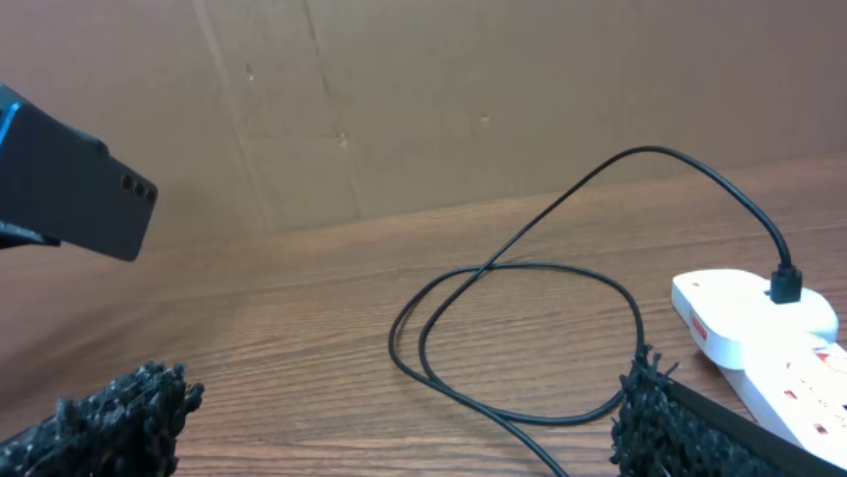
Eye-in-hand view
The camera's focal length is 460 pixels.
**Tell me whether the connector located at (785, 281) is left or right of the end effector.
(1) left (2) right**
(2)

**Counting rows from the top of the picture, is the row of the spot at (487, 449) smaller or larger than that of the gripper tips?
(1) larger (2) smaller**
(1)

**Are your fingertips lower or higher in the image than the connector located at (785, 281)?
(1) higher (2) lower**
(2)

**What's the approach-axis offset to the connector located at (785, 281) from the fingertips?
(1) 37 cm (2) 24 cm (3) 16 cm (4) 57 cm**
(3)

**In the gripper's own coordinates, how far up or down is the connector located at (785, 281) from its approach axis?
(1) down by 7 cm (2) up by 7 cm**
(1)

